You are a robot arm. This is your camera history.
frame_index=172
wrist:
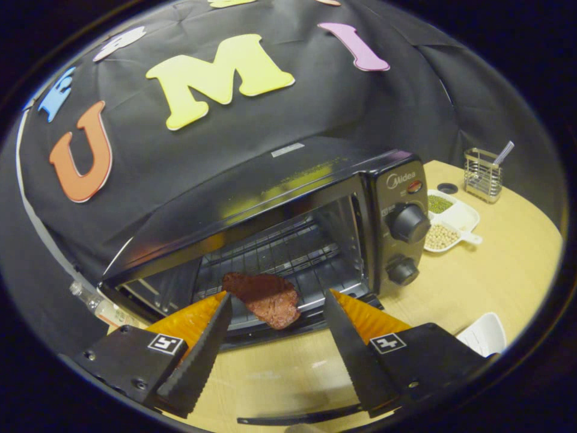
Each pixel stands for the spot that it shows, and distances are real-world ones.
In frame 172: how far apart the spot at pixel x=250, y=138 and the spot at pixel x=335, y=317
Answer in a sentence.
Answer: The distance separating the spot at pixel x=250, y=138 and the spot at pixel x=335, y=317 is roughly 46.5 centimeters.
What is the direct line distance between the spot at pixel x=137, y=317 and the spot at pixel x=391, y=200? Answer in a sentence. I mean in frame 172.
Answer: The distance separating the spot at pixel x=137, y=317 and the spot at pixel x=391, y=200 is roughly 30.5 centimeters.
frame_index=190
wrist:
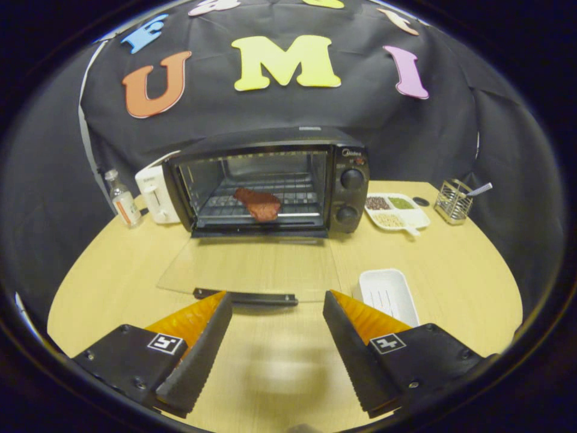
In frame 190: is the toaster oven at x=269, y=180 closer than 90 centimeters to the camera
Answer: yes
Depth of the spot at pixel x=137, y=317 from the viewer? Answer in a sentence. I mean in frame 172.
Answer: The camera sees the spot at pixel x=137, y=317 at a depth of 14.8 centimeters.
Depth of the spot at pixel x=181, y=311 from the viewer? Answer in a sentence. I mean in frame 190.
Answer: The depth at the spot at pixel x=181, y=311 is 9.7 centimeters.
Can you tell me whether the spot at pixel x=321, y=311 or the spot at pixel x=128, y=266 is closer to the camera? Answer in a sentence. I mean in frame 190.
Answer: Of the spot at pixel x=321, y=311 and the spot at pixel x=128, y=266, the shallower in depth is the spot at pixel x=321, y=311.
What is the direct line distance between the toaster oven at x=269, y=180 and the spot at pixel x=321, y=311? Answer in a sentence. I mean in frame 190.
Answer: The segment joining the toaster oven at x=269, y=180 and the spot at pixel x=321, y=311 has a length of 38.8 centimeters.
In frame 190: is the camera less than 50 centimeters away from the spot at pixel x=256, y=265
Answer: yes
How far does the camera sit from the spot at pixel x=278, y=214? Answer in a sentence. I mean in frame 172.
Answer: Seen from the camera, the spot at pixel x=278, y=214 lies at a depth of 11.9 centimeters.
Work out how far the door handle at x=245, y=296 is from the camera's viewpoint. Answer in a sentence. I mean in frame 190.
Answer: The door handle at x=245, y=296 lies at roughly 21.9 centimeters from the camera.
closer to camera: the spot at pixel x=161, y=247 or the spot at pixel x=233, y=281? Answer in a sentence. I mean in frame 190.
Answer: In the comparison between the spot at pixel x=161, y=247 and the spot at pixel x=233, y=281, the closer to the camera is the spot at pixel x=233, y=281.
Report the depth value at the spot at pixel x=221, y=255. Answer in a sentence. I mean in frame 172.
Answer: The z-distance from the camera to the spot at pixel x=221, y=255 is 34.5 centimeters.
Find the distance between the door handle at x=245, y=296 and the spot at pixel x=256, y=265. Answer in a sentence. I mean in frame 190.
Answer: Taking depth into account, the door handle at x=245, y=296 and the spot at pixel x=256, y=265 are 9.9 centimeters apart.
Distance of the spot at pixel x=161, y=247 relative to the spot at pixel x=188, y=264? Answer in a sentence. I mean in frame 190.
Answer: From the spot at pixel x=188, y=264 to the spot at pixel x=161, y=247 it is 11.0 centimeters.
